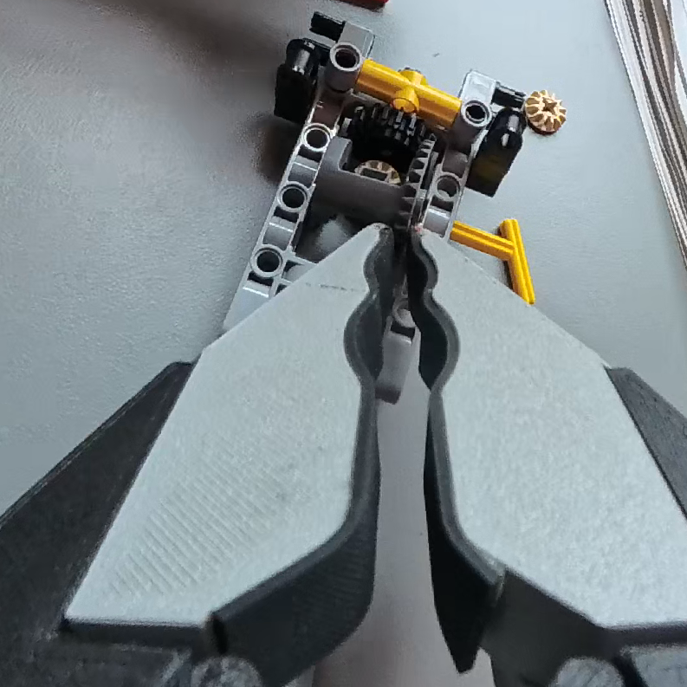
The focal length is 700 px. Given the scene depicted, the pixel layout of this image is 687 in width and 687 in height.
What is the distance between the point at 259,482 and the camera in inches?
3.17

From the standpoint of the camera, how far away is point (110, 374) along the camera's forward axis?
14.5 centimetres

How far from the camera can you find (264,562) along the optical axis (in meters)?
0.072

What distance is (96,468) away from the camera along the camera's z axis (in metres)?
0.084

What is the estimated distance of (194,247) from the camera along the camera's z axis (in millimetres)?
157

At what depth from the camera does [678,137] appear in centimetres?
20.1
